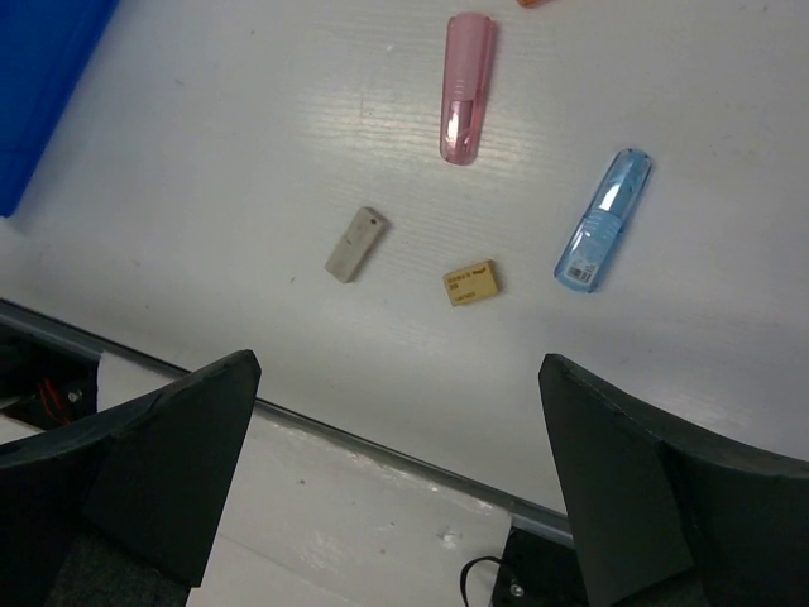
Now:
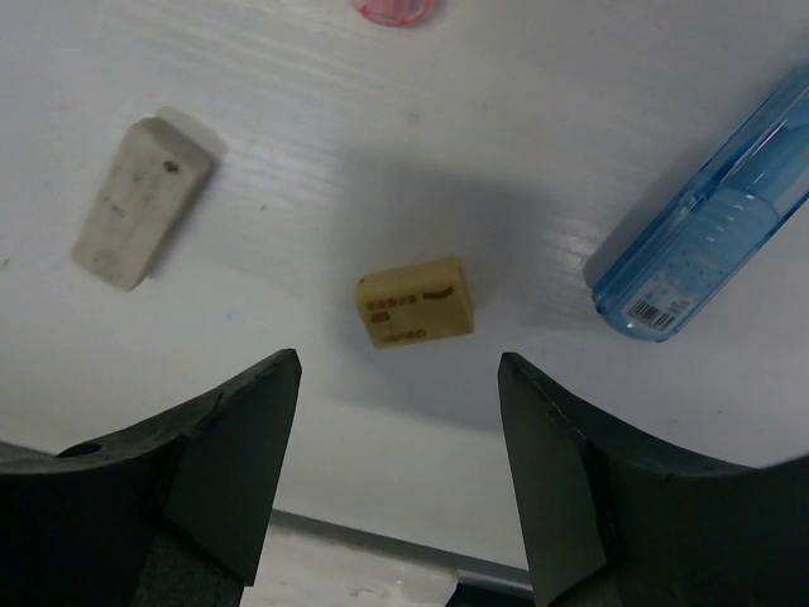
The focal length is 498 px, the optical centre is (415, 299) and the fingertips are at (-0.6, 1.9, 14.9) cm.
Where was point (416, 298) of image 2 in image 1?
[469, 274]
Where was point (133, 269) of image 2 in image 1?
[350, 269]
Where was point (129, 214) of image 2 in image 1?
[353, 243]
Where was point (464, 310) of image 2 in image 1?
[492, 279]
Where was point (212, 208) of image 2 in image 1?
[385, 245]
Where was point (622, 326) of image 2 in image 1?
[567, 283]
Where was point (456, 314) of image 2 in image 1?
[489, 282]
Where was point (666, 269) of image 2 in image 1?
[578, 249]
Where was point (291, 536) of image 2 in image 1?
[400, 469]
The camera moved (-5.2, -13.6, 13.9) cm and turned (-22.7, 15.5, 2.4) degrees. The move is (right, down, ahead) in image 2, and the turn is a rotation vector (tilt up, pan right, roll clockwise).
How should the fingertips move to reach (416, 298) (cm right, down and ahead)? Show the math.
Match in image 1: (469, 274)
Lens distortion: small
Without the rotation = (469, 274) rotated by (22.7, -15.5, -2.4) degrees = (324, 59)
Parallax in y = 59 − 298 = -239 px
Pixels from centre = 59 − 299 = -240 px
Depth = (focal length × move down − pixels from centre × move ahead) / parallax = (498 × (-13.6) − (-240) × 13.9) / (-239) = (-6772.8 − (-3336)) / (-239) = -3436.8 / (-239) = 14.4 cm
Right of the camera = (x − centre x) × depth / focal length = (416 − 415) × 14.4 / 498 = 0.0 cm
Down from the camera = (y − centre y) × depth / focal length = (298 − 299) × 14.4 / 498 = 0.0 cm
Offset = (right, down, depth) − fingertips = (0.0, 0.0, 14.4) − (-0.6, 1.9, 14.9) = (0.6, -1.9, -0.5) cm
Between the fingers? maybe
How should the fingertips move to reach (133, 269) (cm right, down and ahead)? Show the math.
Match in image 1: (350, 269)
Lens distortion: small
Without the rotation = (350, 269) rotated by (22.7, -15.5, -2.4) degrees = (179, 48)
Parallax in y = 48 − 269 = -221 px
Pixels from centre = 48 − 299 = -251 px
Depth = (focal length × move down − pixels from centre × move ahead) / parallax = (498 × (-13.6) − (-251) × 13.9) / (-221) = (-6772.8 − (-3488.9)) / (-221) = -3283.9 / (-221) = 14.9 cm
Right of the camera = (x − centre x) × depth / focal length = (133 − 415) × 14.9 / 498 = -8.4 cm
Down from the camera = (y − centre y) × depth / focal length = (269 − 299) × 14.9 / 498 = -0.9 cm
Offset = (right, down, depth) − fingertips = (-8.4, -0.9, 14.9) − (-0.6, 1.9, 14.9) = (-7.8, -2.8, 0.0) cm
Between the fingers? no
